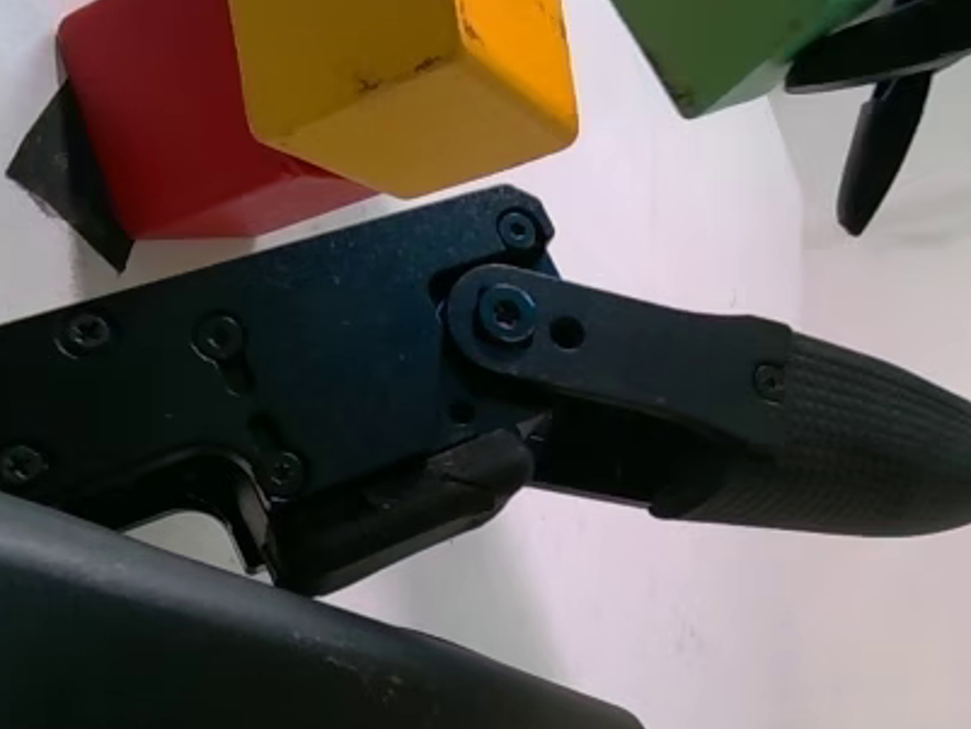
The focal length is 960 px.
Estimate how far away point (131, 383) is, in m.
0.080
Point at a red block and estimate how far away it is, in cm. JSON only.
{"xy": [151, 64], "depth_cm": 18.9}
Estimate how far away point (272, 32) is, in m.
0.171
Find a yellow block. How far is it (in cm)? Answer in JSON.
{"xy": [398, 23], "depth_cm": 16.1}
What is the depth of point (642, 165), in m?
0.496
